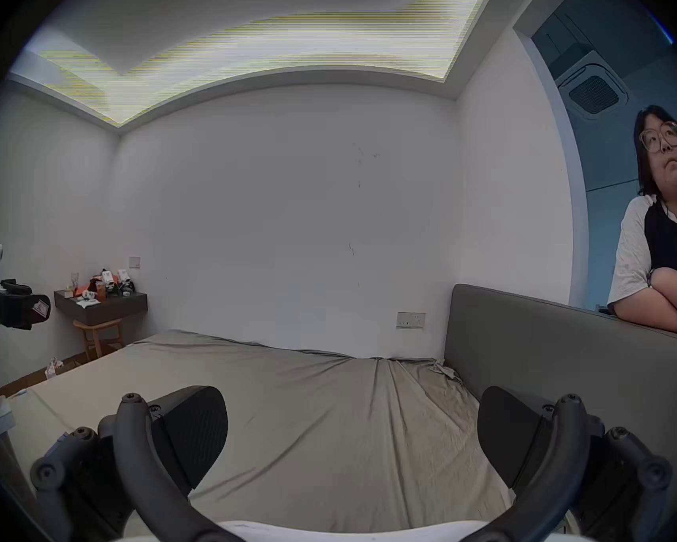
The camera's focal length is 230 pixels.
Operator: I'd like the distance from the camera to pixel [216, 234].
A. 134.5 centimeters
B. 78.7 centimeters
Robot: A
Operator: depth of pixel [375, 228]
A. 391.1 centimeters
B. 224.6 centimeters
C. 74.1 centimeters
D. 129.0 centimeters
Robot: D
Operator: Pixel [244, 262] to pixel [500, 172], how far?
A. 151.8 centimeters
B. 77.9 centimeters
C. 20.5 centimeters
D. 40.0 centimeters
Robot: A
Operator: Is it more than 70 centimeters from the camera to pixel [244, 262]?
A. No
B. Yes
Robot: B
